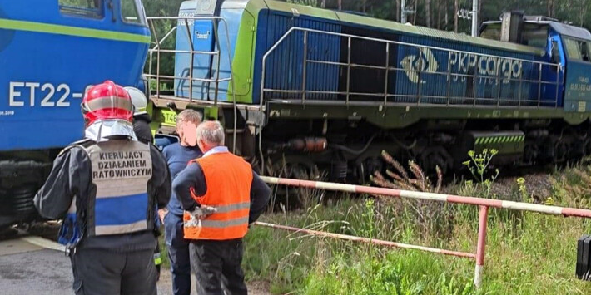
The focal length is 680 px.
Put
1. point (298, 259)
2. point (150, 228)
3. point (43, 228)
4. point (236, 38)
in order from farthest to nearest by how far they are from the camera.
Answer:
1. point (236, 38)
2. point (43, 228)
3. point (298, 259)
4. point (150, 228)

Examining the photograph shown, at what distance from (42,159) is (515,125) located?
11792mm

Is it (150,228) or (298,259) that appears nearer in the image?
(150,228)

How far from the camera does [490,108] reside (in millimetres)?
14111

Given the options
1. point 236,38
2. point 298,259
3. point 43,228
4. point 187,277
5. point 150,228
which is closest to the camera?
point 150,228

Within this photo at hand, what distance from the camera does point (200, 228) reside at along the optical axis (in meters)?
4.49

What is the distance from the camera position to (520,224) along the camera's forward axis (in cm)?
733

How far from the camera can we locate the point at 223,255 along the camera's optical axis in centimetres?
456

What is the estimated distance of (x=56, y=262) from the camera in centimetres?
629

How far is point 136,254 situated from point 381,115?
7995 millimetres

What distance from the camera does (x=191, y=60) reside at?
9692 millimetres

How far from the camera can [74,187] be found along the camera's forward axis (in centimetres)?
340

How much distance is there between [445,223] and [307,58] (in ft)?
13.9

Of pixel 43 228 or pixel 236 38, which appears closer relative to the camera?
pixel 43 228

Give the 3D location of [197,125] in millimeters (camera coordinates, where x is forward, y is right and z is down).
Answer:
(5003, -720, -159)

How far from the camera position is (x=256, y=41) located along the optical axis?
10.0 metres

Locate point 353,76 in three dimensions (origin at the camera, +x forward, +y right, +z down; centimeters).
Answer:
(1163, 99, -123)

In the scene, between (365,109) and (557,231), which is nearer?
(557,231)

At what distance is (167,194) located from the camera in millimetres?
3854

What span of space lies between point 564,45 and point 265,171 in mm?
10453

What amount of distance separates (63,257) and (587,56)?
51.7 ft

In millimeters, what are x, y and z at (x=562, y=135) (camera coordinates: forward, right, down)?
(18464, 7272, -340)

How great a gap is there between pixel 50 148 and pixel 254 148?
2949 millimetres
